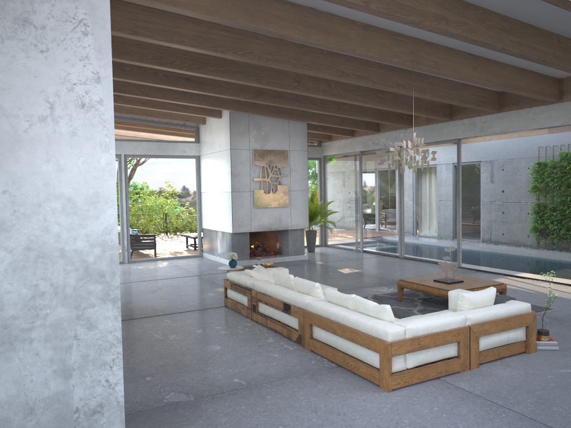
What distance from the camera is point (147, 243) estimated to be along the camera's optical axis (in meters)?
12.5

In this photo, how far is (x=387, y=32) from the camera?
653 cm

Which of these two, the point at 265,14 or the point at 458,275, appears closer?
the point at 265,14

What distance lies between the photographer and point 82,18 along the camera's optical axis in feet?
6.96

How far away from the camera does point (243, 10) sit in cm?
553

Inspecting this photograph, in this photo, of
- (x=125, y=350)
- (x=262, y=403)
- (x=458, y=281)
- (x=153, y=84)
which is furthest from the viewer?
(x=153, y=84)

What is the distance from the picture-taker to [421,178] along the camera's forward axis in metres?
11.5

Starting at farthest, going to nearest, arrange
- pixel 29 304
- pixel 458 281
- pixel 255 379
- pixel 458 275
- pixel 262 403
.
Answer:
pixel 458 275
pixel 458 281
pixel 255 379
pixel 262 403
pixel 29 304

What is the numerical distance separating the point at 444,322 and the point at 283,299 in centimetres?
198

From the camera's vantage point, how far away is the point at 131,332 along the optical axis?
6137mm

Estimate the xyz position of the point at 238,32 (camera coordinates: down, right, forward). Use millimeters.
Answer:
(-2494, -645, 6773)

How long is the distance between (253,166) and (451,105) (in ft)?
14.9

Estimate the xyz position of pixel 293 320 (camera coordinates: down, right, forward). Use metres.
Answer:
(1.21, 0.09, 5.63)

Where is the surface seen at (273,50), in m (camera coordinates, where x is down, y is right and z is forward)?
(-2.32, -0.17, 7.04)

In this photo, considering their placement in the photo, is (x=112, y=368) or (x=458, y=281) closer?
(x=112, y=368)

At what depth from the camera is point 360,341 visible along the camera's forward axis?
4493 millimetres

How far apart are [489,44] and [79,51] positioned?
510 centimetres

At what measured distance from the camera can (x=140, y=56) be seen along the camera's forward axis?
730 cm

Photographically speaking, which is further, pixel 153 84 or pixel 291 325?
pixel 153 84

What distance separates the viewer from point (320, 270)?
1055 centimetres

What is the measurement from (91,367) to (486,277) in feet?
28.2

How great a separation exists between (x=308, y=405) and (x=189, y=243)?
951 cm

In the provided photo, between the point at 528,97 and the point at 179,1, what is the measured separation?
21.6ft
